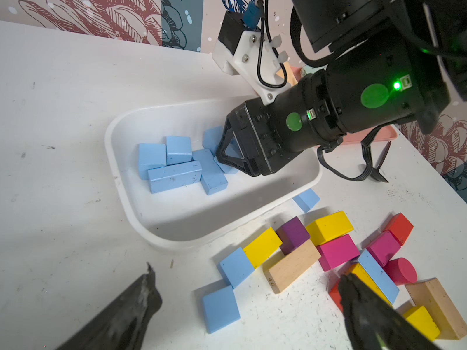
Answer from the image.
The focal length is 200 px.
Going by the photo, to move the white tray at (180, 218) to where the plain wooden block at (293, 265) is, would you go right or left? Right
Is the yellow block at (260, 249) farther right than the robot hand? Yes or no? Yes
